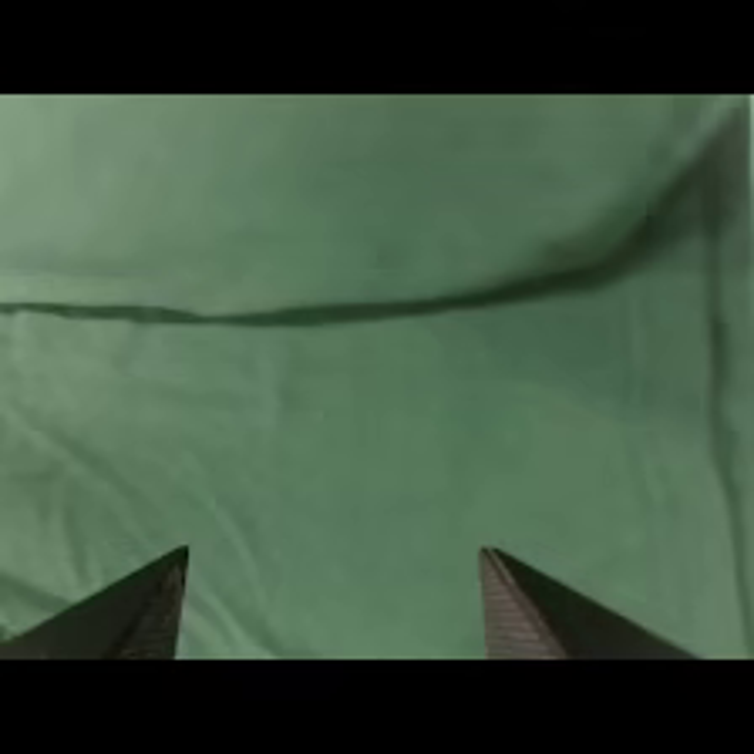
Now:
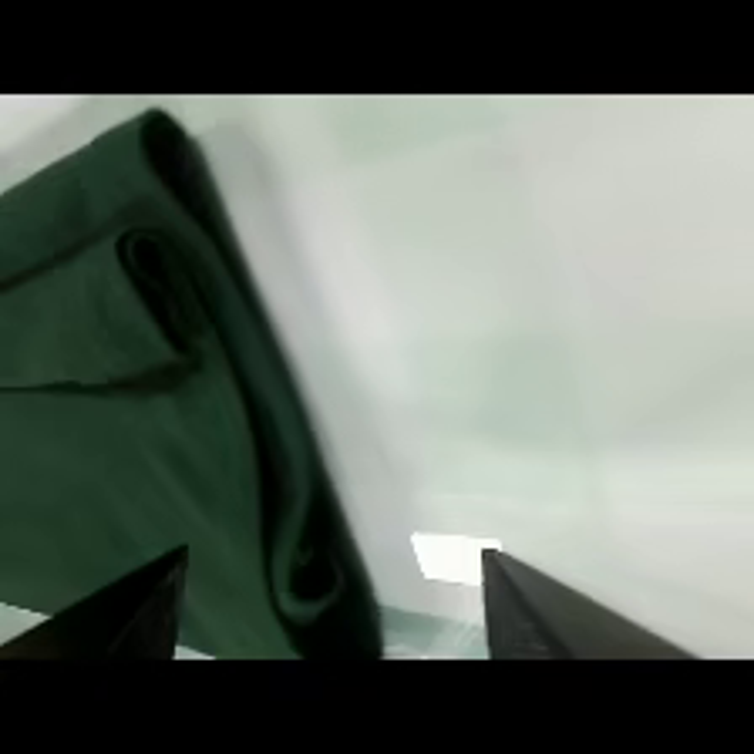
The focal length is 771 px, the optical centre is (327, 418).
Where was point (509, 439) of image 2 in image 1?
out of view
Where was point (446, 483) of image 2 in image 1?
out of view
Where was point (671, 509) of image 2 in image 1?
out of view
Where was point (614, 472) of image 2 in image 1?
out of view
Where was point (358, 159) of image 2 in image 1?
out of view
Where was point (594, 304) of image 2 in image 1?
out of view
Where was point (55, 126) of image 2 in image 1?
out of view
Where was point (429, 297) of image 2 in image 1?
out of view
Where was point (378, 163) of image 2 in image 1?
out of view
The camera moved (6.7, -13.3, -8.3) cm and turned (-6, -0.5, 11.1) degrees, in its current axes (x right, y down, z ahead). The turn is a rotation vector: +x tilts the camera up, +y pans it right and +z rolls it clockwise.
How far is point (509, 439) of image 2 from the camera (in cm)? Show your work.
Match in image 1: out of view, so can't triangulate
Depth by eye ≈ 19.0 cm
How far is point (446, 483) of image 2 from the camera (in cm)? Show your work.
Match in image 1: out of view, so can't triangulate
Depth by eye ≈ 20.9 cm
